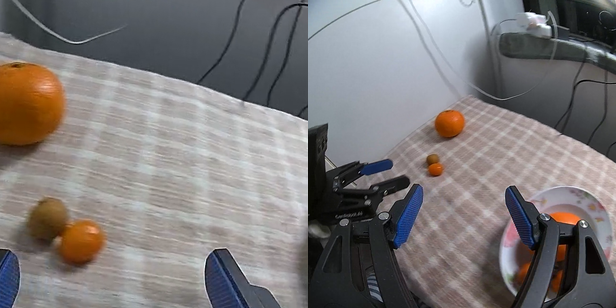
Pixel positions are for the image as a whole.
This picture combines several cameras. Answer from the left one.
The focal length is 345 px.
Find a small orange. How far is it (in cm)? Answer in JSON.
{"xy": [81, 241], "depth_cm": 19.6}
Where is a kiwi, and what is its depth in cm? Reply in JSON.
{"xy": [47, 218], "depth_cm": 20.0}
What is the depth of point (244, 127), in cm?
35.5
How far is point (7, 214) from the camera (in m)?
0.217
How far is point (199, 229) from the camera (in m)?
0.243
